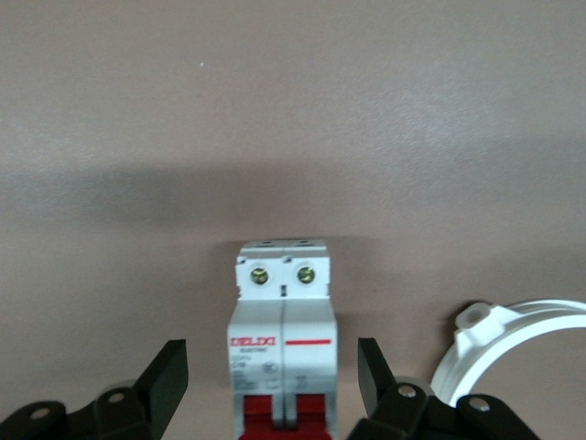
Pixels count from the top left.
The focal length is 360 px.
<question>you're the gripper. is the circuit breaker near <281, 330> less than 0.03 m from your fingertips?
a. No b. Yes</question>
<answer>a</answer>
